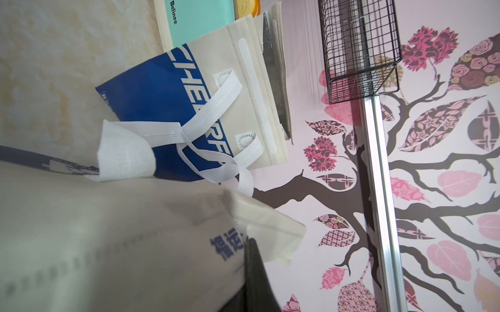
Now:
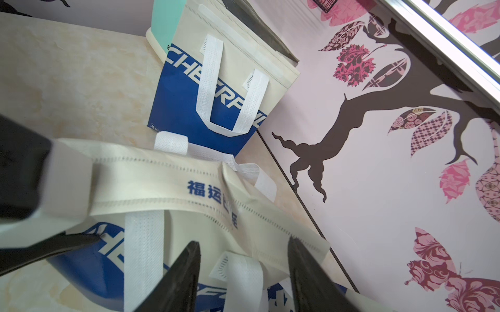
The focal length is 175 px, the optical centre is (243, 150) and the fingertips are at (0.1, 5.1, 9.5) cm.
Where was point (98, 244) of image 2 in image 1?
out of view
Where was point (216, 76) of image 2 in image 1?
[217, 118]
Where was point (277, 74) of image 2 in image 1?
[271, 149]
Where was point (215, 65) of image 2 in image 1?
[222, 108]
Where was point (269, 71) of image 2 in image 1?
[267, 143]
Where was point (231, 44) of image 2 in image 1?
[248, 95]
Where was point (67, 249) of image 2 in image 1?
out of view
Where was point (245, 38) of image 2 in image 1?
[264, 101]
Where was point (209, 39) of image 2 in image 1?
[231, 76]
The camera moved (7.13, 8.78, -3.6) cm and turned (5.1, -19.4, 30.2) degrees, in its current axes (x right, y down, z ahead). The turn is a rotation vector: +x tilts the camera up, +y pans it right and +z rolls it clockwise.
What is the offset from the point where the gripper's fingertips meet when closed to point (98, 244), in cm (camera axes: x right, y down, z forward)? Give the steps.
In image 1: out of view, so can't triangulate
Estimated depth ≈ 16.3 cm
Right of the camera ≈ -13.5 cm
Down from the camera ≈ 8.2 cm
Offset = (right, down, depth) - fingertips = (-13.5, 8.2, 16.3) - (0.1, 5.1, 9.5) = (-13.6, 3.1, 6.8) cm
Between the fingers? no
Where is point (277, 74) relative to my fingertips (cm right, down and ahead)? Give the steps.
In image 1: (271, 149)
Lens distortion: small, but non-square pixels can throw off triangulation
Estimated depth ≈ 27.5 cm
Right of the camera ≈ 5.3 cm
Down from the camera ≈ -11.1 cm
Offset = (right, down, depth) - fingertips = (5.3, -11.1, 27.5) - (0.1, 5.1, 9.5) = (5.2, -16.2, 18.0) cm
Between the fingers? no
